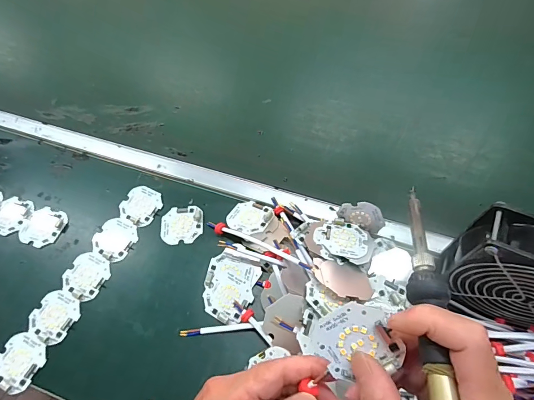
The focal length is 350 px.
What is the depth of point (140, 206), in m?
0.417
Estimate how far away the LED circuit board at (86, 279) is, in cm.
37.7
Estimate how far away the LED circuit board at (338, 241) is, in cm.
36.9
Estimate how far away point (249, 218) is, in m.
0.398
